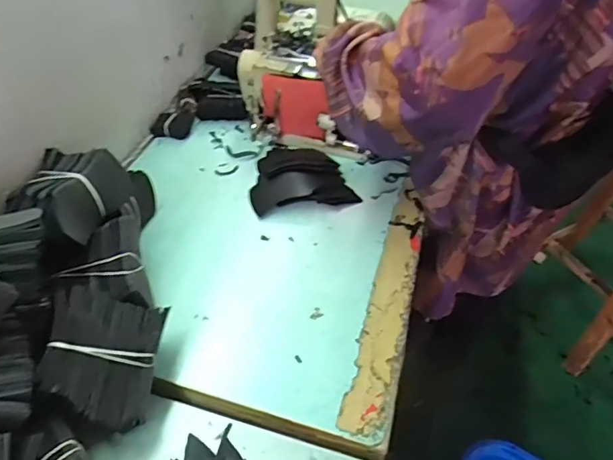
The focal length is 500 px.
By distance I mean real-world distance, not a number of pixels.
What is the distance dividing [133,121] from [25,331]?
1.646 feet

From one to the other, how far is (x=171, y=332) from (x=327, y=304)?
0.220 meters

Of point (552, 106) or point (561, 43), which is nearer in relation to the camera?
point (561, 43)

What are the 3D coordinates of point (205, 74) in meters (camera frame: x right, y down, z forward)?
(-0.238, -0.363, 1.158)

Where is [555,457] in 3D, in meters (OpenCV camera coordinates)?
(0.726, 0.666, 1.498)

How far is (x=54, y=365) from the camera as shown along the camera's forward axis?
521mm

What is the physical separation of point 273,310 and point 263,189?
0.254 m

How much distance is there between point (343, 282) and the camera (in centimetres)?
74.4

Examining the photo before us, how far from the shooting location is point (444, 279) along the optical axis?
0.885 meters

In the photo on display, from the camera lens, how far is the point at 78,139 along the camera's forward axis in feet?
2.497

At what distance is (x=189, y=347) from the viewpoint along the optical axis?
2.148ft

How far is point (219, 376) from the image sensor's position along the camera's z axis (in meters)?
0.632

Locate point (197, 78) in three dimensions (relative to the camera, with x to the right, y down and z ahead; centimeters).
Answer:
(-25.0, -34.6, 113.0)

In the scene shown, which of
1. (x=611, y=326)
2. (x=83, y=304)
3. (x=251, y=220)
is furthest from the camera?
(x=611, y=326)

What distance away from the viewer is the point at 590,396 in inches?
60.32

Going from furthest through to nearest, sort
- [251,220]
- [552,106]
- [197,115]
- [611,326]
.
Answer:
[611,326], [197,115], [251,220], [552,106]

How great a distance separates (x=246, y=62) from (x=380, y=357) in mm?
602

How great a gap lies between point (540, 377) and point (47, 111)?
1560mm

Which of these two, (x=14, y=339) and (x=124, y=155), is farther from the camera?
(x=124, y=155)

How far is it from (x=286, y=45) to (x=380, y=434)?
0.734 meters

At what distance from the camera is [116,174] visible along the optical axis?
0.662 meters

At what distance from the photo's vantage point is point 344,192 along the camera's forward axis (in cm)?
89.4

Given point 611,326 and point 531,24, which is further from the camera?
point 611,326
